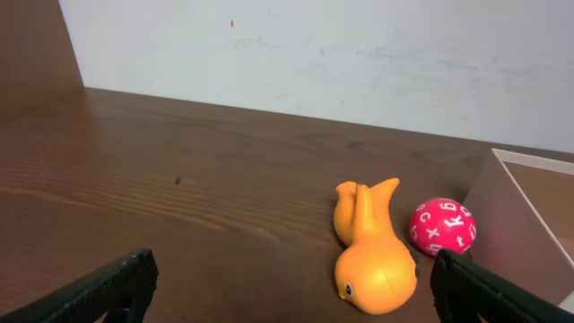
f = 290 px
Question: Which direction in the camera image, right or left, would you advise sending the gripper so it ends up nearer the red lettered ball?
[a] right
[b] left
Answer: [a] right

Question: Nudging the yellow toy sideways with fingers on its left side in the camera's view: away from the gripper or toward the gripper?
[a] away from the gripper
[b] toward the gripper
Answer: [a] away from the gripper

